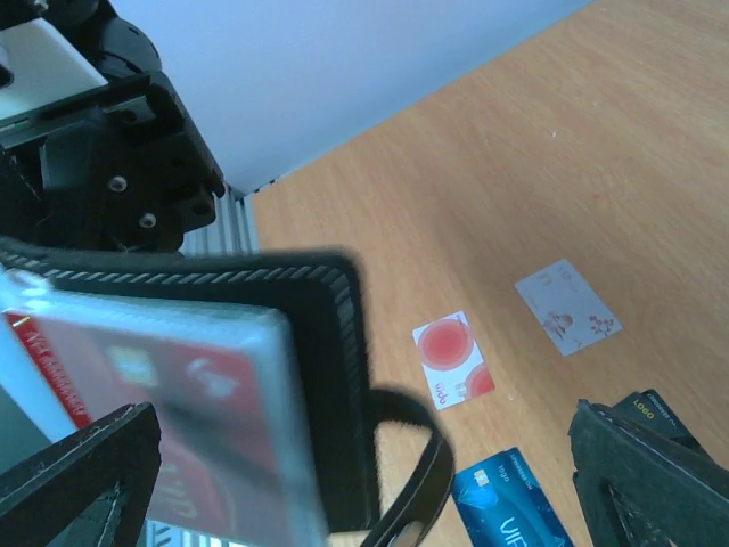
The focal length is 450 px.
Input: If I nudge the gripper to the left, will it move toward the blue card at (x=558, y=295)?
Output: No
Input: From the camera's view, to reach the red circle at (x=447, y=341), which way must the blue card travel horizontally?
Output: Left
